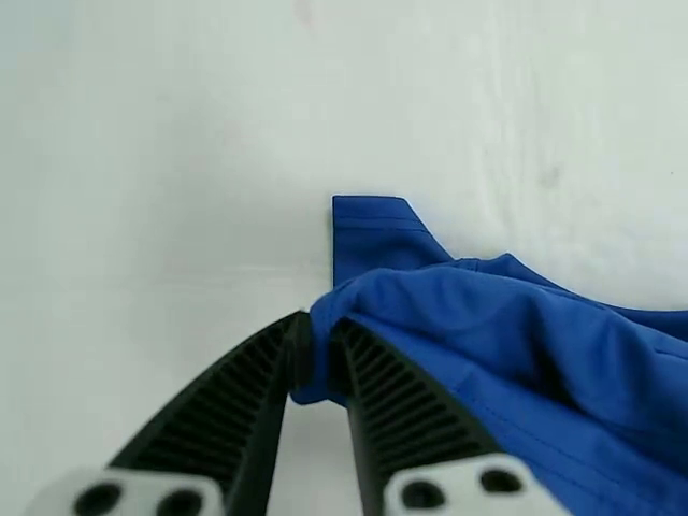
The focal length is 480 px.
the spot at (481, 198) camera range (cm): 24.0
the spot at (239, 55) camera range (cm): 29.3
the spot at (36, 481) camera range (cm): 34.7
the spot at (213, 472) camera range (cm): 7.9
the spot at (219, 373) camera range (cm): 10.3
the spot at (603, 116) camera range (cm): 22.1
